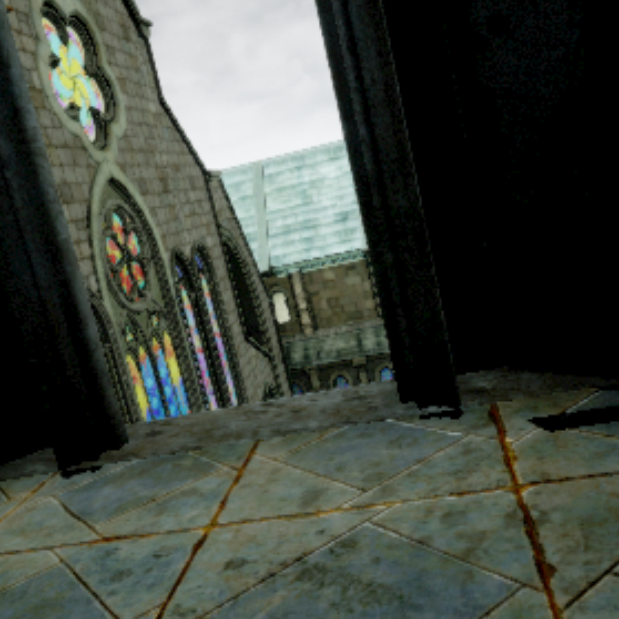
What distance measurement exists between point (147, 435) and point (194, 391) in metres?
17.6

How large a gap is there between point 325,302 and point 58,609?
36520 millimetres

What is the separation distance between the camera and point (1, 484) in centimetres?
396

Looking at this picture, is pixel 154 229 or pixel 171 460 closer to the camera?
pixel 171 460

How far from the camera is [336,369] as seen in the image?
38.4m

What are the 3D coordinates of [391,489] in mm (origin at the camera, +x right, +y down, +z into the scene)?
(321, 716, 2820)

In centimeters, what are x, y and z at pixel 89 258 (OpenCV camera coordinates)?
(-517, -118, 1648)

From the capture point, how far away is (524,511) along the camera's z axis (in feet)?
7.98

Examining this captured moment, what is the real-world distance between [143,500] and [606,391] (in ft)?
7.25

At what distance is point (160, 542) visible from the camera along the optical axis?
280cm

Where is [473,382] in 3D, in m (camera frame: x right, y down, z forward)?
(0.84, 0.38, 3.71)

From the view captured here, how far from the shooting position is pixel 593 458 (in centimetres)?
271

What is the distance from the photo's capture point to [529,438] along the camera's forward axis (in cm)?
301

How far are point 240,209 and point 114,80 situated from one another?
2119cm

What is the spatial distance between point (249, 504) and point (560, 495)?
1.23 meters

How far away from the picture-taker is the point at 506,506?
249cm

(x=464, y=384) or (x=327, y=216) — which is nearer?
(x=464, y=384)

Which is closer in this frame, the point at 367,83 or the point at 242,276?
the point at 367,83

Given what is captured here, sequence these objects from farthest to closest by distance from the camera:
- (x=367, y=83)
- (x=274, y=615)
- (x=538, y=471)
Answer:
1. (x=367, y=83)
2. (x=538, y=471)
3. (x=274, y=615)

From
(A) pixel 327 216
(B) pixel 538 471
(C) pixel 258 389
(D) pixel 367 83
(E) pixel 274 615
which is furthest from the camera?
(A) pixel 327 216

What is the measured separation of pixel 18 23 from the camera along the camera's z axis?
1542 centimetres

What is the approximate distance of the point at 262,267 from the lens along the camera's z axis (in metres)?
38.4

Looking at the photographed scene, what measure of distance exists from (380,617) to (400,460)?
1.10 m
